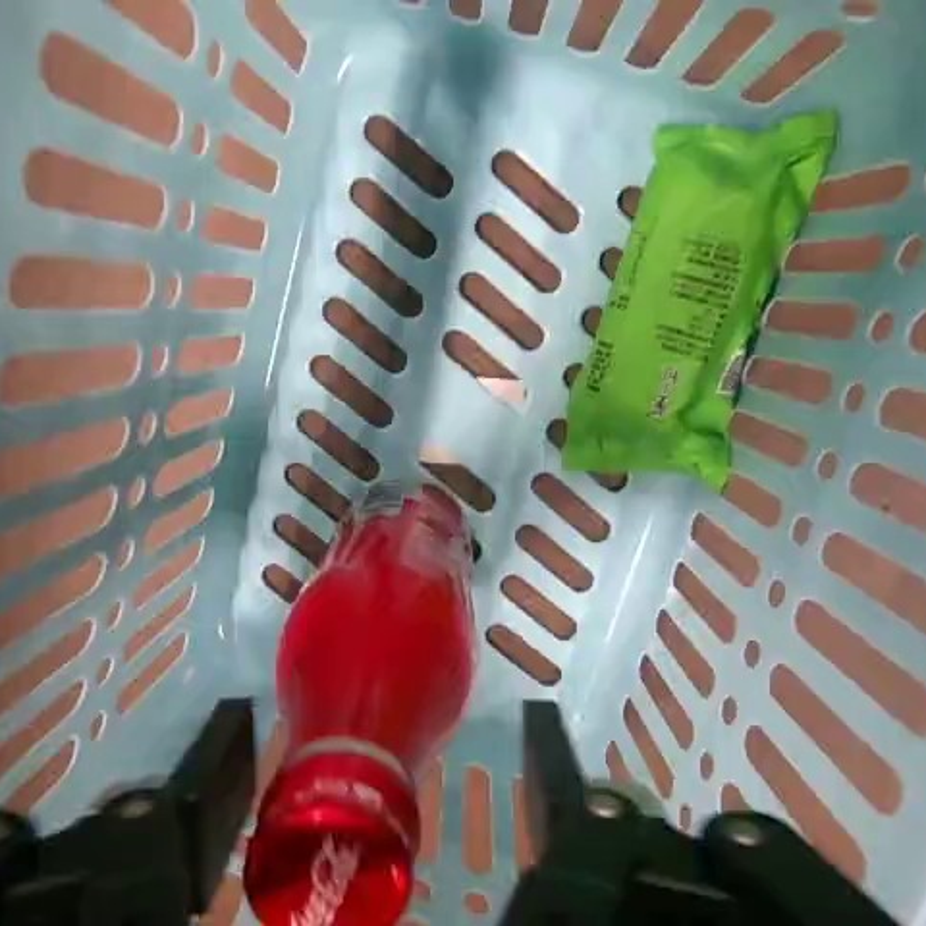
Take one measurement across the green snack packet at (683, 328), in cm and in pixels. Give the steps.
Actual span ≈ 11.4 cm
Opposite edges: (637, 472), (747, 130)
Span in the image = sqrt((747 - 637)^2 + (472 - 130)^2) = 359 px
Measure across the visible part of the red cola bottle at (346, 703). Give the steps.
Actual span ≈ 4.0 cm
Opposite edges: (277, 693), (456, 721)
Span in the image = sqrt((456 - 277)^2 + (721 - 693)^2) = 181 px
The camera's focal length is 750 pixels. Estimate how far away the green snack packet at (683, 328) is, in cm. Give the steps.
Distance from the camera = focal length * actual span / span in the image = 750 * 11.4 / 359 = 23.8 cm
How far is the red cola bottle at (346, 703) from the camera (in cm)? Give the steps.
Distance from the camera = focal length * actual span / span in the image = 750 * 4.0 / 181 = 16.6 cm
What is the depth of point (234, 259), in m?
0.230
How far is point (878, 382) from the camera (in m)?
0.188
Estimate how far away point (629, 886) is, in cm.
9.0
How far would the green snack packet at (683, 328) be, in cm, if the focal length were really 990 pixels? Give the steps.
Distance from the camera = focal length * actual span / span in the image = 990 * 11.4 / 359 = 31.4 cm
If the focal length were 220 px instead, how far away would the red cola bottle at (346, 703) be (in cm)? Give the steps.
Distance from the camera = focal length * actual span / span in the image = 220 * 4.0 / 181 = 4.9 cm
